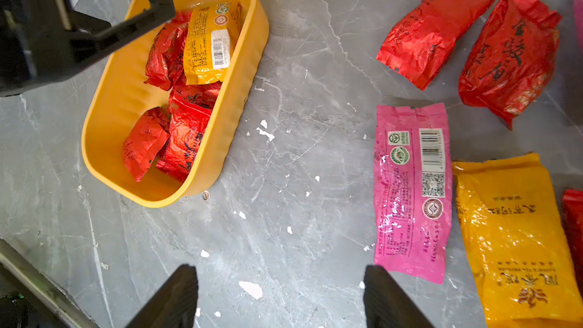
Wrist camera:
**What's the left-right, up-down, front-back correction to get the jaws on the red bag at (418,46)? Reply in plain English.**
Head 124 mm right, 40 mm up and 180 mm forward.

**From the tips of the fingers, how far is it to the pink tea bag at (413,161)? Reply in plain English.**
My estimate: 160 mm.

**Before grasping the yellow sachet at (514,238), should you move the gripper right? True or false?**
true

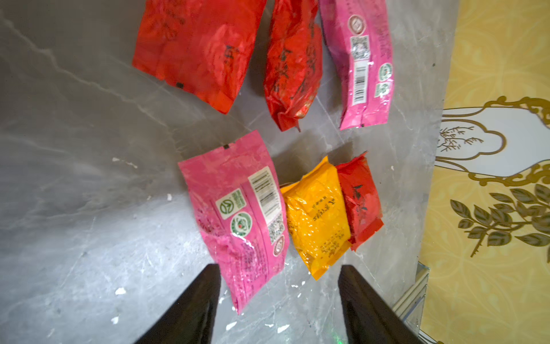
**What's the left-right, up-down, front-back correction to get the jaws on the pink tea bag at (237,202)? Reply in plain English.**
Head 23 mm left, 18 mm up and 32 mm forward.

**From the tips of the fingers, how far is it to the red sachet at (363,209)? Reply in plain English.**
My estimate: 146 mm.

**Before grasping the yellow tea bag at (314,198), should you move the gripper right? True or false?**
true

